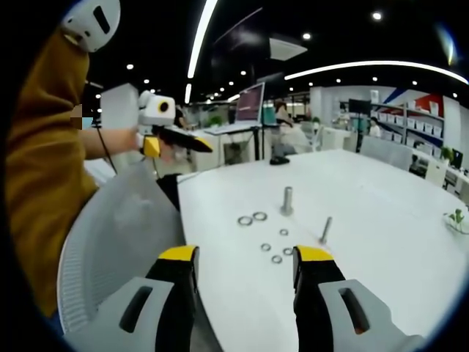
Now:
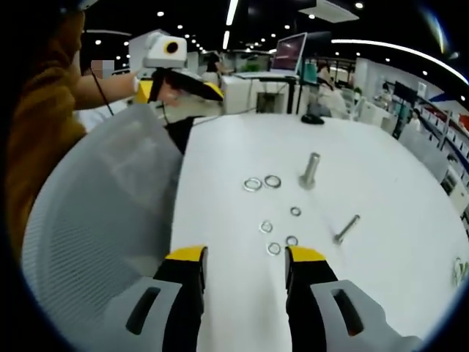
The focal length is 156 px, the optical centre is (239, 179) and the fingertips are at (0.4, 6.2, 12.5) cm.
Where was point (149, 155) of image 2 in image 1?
[154, 207]
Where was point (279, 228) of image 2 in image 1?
[275, 246]
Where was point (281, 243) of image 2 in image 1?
[280, 254]
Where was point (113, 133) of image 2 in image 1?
[123, 186]
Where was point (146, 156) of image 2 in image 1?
[152, 208]
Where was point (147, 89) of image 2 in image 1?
[156, 144]
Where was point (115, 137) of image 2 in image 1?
[126, 189]
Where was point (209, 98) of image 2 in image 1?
[200, 151]
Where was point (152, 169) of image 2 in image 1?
[156, 221]
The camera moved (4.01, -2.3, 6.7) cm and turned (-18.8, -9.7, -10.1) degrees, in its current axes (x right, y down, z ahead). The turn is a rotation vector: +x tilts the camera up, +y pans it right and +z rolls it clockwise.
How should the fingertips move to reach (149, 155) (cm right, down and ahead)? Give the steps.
In image 1: (154, 207)
Lens distortion: large, but it mostly cancels out here
With the camera's turn undone = (154, 207) rotated by (18.8, 9.7, 10.1) degrees = (186, 143)
Shift in x = 186 - 149 = 37 px
Pixels from centre = 186 - 239 = -53 px
Depth = (focal length * move right - pixels from centre * move ahead) / shift = (156 * 4.01 - (-53) * 6.7) / 37 = (625.56 - (-355.1)) / 37 = 980.66 / 37 = 26.5 cm
Right of the camera ≈ -17.6 cm
Down from the camera ≈ -4.7 cm
Offset = (right, down, depth) - fingertips = (-17.6, -4.7, 26.5) - (0.4, 6.2, 12.5) = (-18.0, -10.9, 14.0) cm
Between the fingers? no
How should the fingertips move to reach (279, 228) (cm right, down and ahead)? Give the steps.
In image 1: (275, 246)
Lens distortion: too large to triangulate
Estimated depth ≈ 21.1 cm
Right of the camera ≈ 5.7 cm
Down from the camera ≈ 7.1 cm
Offset = (right, down, depth) - fingertips = (5.7, 7.1, 21.1) - (0.4, 6.2, 12.5) = (5.3, 0.9, 8.6) cm
Between the fingers? no
